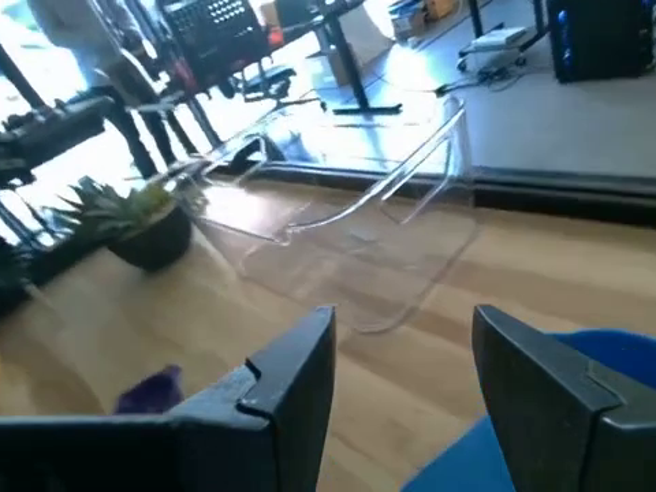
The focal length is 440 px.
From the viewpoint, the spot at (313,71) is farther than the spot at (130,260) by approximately 127.7 in.
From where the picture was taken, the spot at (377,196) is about 10.5 in away.
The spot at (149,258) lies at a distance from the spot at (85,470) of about 20.9 in.
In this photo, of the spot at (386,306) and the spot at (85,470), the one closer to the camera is the spot at (85,470).
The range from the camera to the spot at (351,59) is 133.3 in.
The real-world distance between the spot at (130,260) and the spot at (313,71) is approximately 140.8 in.
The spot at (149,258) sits 21.1 in from the camera.
